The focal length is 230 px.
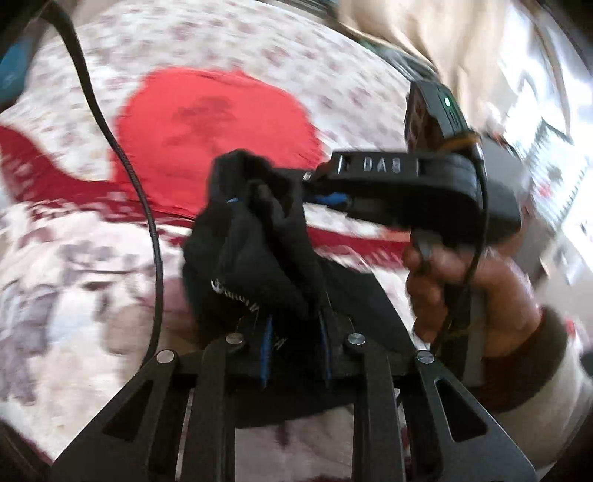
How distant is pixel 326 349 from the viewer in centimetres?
7.8

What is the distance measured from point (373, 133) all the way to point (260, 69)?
0.372m

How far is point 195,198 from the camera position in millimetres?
334

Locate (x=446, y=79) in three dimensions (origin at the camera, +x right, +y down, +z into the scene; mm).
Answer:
(632, -681, 603)

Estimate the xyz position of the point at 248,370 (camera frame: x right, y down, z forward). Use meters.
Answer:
(-0.016, 0.043, 0.068)

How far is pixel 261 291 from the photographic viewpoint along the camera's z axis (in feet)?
0.315

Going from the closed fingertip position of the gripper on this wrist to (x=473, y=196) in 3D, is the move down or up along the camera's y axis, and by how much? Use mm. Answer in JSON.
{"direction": "up", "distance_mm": 57}

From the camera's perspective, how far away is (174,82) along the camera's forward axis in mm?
301

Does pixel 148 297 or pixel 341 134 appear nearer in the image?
pixel 148 297

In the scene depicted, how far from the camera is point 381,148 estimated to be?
0.636 m

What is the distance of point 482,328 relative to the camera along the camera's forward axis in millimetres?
101

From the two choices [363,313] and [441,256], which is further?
[363,313]

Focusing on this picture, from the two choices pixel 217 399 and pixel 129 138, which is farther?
pixel 129 138

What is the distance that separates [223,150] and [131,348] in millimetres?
309

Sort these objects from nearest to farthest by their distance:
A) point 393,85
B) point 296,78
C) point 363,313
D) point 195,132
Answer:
1. point 363,313
2. point 195,132
3. point 296,78
4. point 393,85

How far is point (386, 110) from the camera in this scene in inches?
22.35

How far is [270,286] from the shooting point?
0.317 ft

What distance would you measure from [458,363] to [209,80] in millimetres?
513

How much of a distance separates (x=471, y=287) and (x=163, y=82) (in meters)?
0.516

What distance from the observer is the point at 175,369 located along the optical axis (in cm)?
6.2

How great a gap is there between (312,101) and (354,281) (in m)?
0.458

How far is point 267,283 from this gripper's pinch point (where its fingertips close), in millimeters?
40

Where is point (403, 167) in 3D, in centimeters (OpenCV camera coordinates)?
(5.2, -3.6, 9.6)

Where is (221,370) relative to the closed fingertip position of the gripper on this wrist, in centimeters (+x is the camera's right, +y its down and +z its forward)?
(-2.3, 0.5, -6.9)

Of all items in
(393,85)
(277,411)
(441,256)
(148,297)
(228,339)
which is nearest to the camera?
(228,339)

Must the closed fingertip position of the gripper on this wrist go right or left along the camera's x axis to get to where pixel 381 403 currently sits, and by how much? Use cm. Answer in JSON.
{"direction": "right", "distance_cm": 2.5}

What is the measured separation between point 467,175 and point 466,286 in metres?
0.068
